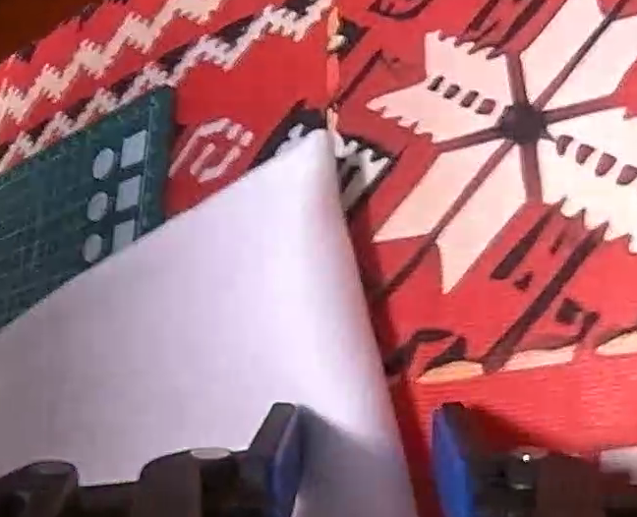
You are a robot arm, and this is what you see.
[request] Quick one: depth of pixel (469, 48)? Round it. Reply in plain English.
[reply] 21 cm or so.
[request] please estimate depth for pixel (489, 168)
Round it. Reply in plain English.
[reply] 19 cm or so.
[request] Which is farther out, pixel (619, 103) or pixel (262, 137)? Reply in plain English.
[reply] Probably pixel (262, 137).
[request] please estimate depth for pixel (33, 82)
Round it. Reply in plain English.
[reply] The camera is 37 cm from pixel (33, 82).
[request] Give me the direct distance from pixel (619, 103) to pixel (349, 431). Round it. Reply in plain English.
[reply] I get 11 cm.
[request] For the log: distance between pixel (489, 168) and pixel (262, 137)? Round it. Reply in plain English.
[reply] It's about 9 cm.
